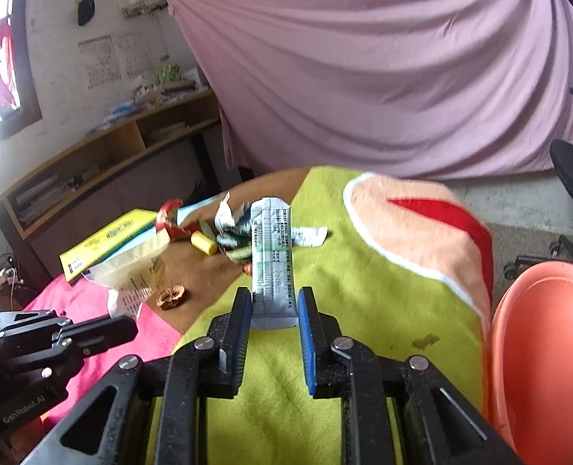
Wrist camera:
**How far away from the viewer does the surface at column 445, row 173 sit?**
about 0.851m

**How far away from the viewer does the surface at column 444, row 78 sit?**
about 0.651m

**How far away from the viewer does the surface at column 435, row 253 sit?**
about 0.190m

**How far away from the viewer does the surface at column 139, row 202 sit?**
about 1.138m

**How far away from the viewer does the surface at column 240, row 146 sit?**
about 1.140m

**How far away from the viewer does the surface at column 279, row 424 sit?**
about 0.107m

